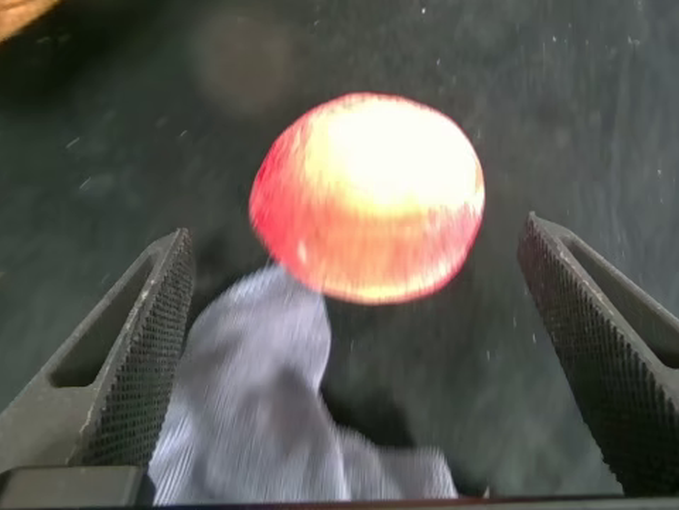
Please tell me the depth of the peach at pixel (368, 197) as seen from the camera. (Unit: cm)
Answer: about 12.2 cm
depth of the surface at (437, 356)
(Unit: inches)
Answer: about 8.2 in
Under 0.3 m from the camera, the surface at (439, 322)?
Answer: yes
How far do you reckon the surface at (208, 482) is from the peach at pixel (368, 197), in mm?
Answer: about 90 mm
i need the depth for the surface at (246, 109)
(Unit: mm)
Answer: about 164 mm
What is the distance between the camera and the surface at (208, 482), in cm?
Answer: about 12.6 cm
